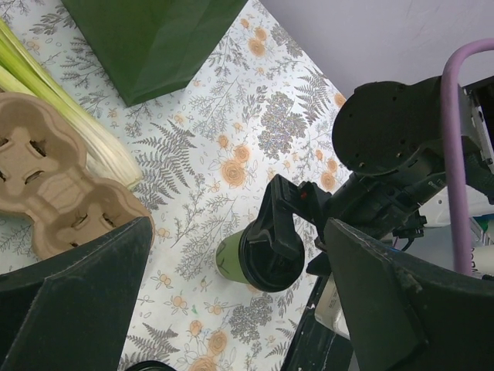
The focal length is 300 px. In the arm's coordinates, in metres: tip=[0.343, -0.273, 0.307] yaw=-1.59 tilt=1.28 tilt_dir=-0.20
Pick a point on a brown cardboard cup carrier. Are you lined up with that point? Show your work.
Brown cardboard cup carrier: pixel (72, 206)
Where the gripper would land if lowered straight down: (124, 269)
Gap right in the picture ≈ -0.071 m
Gap up in the picture ≈ 0.054 m
Picture right, in the arm's axes = (cos(yaw), sin(yaw)) = (cos(-1.59), sin(-1.59)) = (-0.019, -1.000)
Picture up, in the arm's axes = (-sin(yaw), cos(yaw)) = (1.000, -0.019)
Move = gap right × picture right + gap up × picture up = -0.071 × (-0.019, -1.000) + 0.054 × (1.000, -0.019) = (0.055, 0.070) m
Target = tip + move = (0.343, -0.273) + (0.055, 0.070) = (0.398, -0.203) m
Length of the move = √(0.055² + 0.070²) = 0.089 m
Lined up (within 0.02 m)? 0.089 ≥ 0.02, so no
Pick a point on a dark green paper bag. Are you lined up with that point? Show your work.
Dark green paper bag: pixel (151, 44)
Where the gripper would land if lowered straight down: (124, 269)
Gap right in the picture ≈ -0.031 m (as if seen from straight overhead; perspective puts the point's pixel right of the landing spot)
Gap up in the picture ≈ 0.214 m
Picture right, in the arm's axes = (cos(yaw), sin(yaw)) = (cos(-1.59), sin(-1.59)) = (-0.019, -1.000)
Picture up, in the arm's axes = (-sin(yaw), cos(yaw)) = (1.000, -0.019)
Move = gap right × picture right + gap up × picture up = -0.031 × (-0.019, -1.000) + 0.214 × (1.000, -0.019) = (0.215, 0.027) m
Target = tip + move = (0.343, -0.273) + (0.215, 0.027) = (0.558, -0.246) m
Length of the move = √(0.215² + 0.027²) = 0.217 m
Lined up (within 0.02 m)? 0.217 ≥ 0.02, so no
